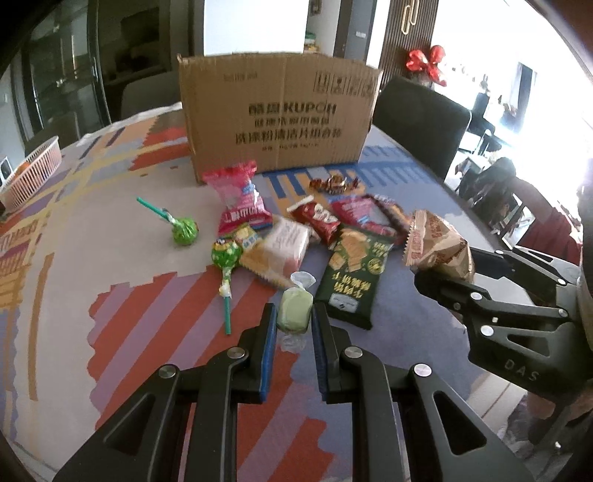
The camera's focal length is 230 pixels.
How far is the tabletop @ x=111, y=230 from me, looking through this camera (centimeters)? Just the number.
19.6
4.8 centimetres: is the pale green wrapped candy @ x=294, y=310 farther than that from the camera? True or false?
True
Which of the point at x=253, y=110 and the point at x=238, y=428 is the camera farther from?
point at x=253, y=110
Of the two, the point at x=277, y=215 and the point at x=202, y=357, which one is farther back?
point at x=277, y=215
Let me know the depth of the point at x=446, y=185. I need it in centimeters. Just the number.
30.2
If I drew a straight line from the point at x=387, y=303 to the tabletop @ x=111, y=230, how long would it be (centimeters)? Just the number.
29.2
